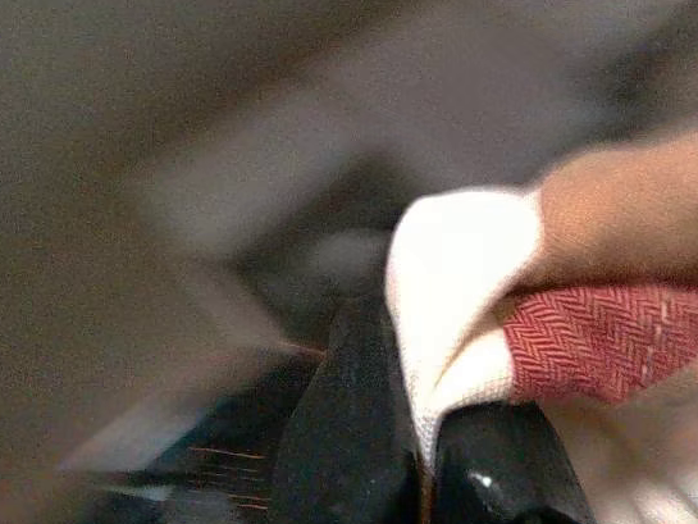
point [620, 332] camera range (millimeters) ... 60
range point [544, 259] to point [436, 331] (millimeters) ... 16
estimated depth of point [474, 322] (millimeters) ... 61
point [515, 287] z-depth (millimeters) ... 62
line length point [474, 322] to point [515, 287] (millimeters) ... 7
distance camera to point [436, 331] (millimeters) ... 62
